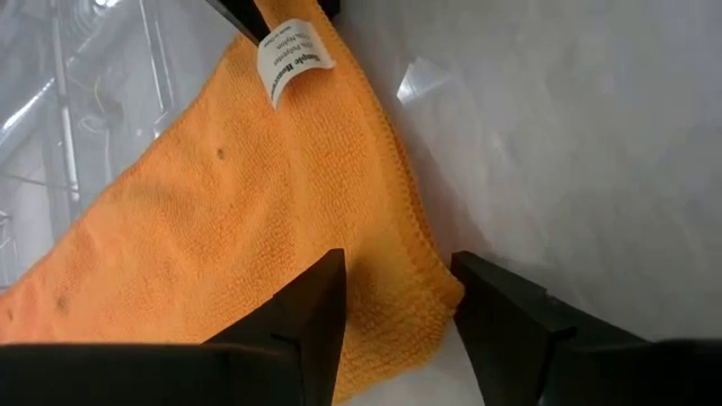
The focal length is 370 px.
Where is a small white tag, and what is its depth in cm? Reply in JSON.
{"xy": [291, 50], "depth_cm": 11.2}
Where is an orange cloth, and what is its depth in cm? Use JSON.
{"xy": [264, 186], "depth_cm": 13.2}
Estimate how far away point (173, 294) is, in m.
0.154
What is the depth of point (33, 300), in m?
0.220
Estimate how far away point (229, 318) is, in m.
0.134
